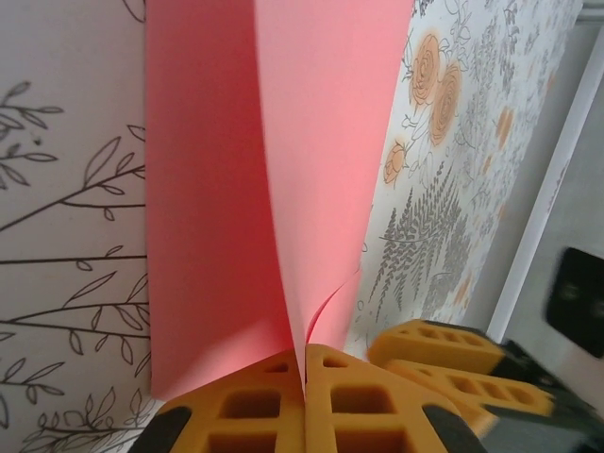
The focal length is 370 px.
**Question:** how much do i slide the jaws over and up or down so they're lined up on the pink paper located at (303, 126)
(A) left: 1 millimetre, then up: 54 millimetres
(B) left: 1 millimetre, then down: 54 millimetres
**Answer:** A

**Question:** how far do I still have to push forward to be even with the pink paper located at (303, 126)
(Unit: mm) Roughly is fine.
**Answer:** 27 millimetres

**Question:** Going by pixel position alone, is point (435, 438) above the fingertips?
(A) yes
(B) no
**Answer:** B

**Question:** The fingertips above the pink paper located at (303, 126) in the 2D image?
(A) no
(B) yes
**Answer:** A

